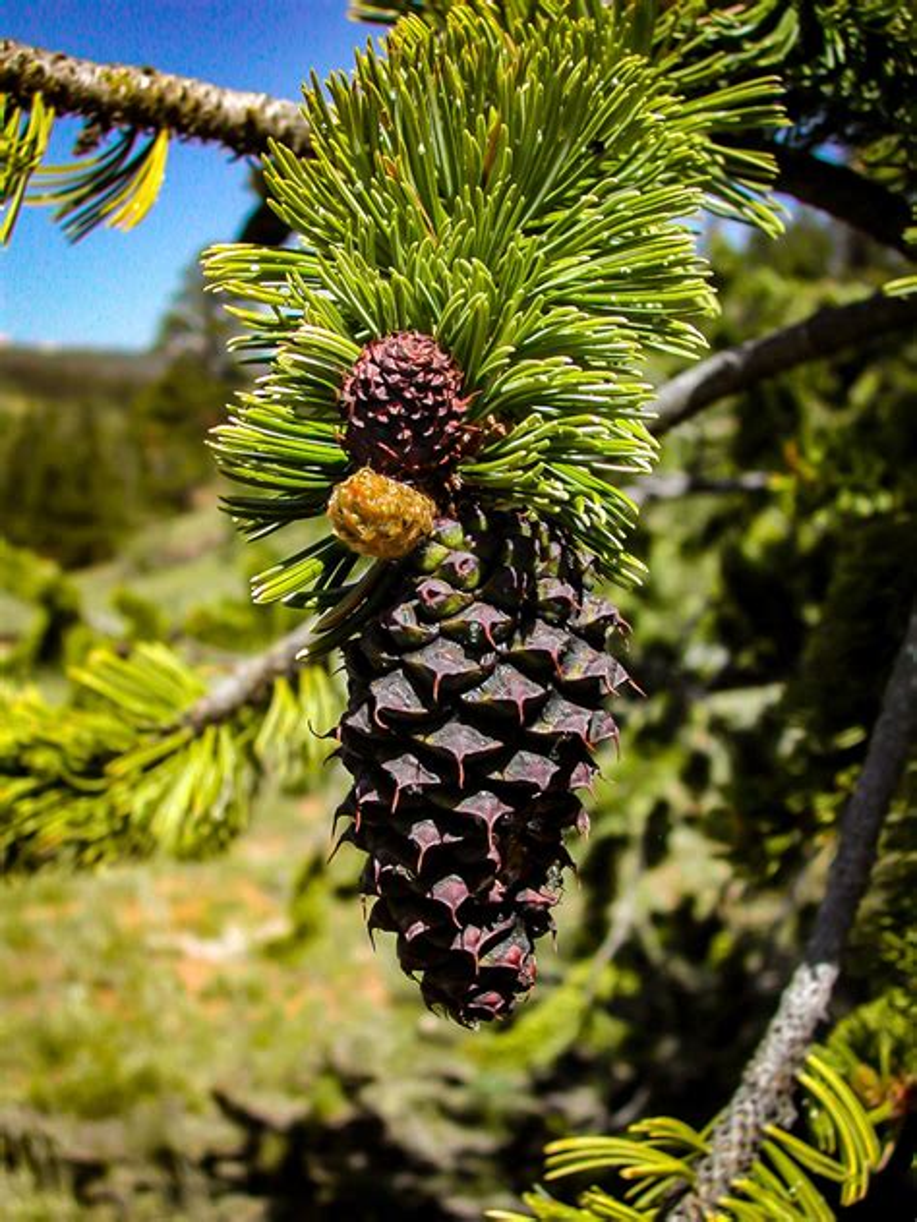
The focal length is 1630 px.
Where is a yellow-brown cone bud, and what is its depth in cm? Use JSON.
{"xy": [380, 515], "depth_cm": 24.5}
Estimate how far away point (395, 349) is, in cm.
25.2
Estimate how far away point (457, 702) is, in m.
0.254
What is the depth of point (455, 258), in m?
0.253
